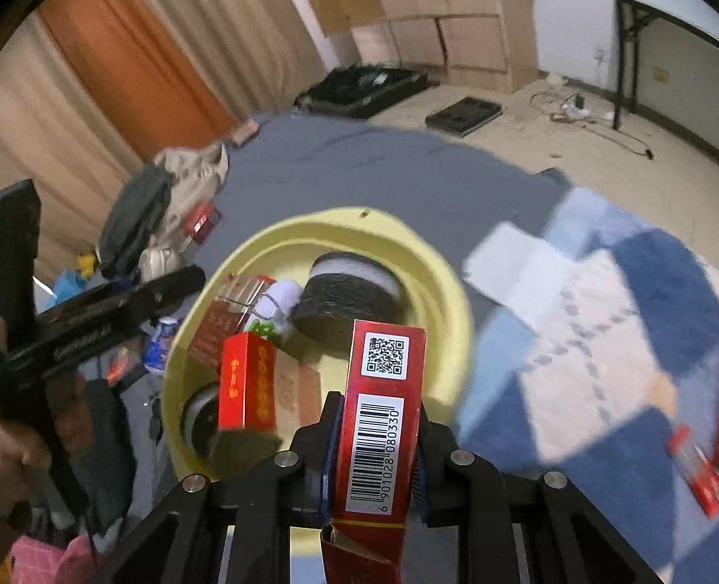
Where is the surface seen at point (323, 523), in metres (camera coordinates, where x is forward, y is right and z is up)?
(0.063, -0.010, -0.057)

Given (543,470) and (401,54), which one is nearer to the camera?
(543,470)

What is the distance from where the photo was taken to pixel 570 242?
8.61 inches

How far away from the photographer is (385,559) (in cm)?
7.3

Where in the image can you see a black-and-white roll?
(347,299)

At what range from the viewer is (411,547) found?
0.153m

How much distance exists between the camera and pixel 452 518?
6.1 centimetres

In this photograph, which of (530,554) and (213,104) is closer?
(530,554)

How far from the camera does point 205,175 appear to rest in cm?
48.2

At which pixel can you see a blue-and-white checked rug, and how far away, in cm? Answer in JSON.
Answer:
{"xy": [618, 329], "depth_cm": 16.9}

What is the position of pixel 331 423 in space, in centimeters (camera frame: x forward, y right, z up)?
(9.4, -0.9, -4.1)

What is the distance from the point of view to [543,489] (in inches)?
2.30

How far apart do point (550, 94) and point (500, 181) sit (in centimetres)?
158.7

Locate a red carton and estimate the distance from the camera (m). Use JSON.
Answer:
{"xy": [380, 425], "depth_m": 0.087}

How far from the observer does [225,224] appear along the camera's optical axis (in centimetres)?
42.7

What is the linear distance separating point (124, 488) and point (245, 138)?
2.124 ft

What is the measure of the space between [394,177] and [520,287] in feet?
0.635

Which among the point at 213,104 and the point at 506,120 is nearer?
the point at 506,120

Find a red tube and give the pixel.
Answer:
(696,470)

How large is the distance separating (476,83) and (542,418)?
6.018 ft

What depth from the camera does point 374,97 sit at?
4.650ft
